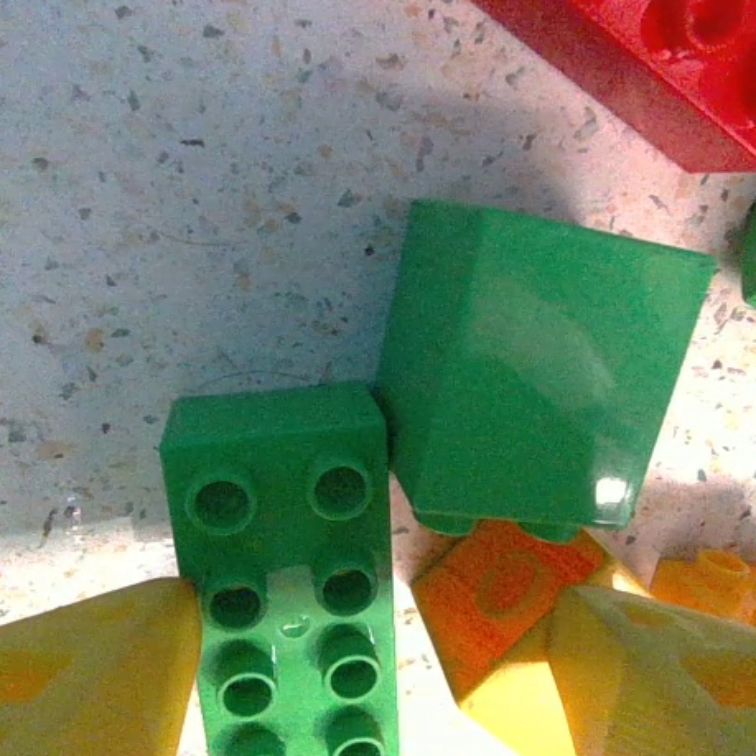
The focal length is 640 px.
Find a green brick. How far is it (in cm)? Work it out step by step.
Position in the image: (277, 486)
Edges: (196, 586), (390, 578)
Size in pixels = √((390 − 196)² + (586 − 578)²) = 194 px
True size ≈ 2.9 cm
Depth = focal length × true size / size in pixels = 640 × 2.9 / 194 = 9.6 cm
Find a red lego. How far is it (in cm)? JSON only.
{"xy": [720, 71], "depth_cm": 8.5}
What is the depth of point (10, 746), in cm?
5.3
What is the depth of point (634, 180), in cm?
10.6
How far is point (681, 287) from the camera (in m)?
0.08
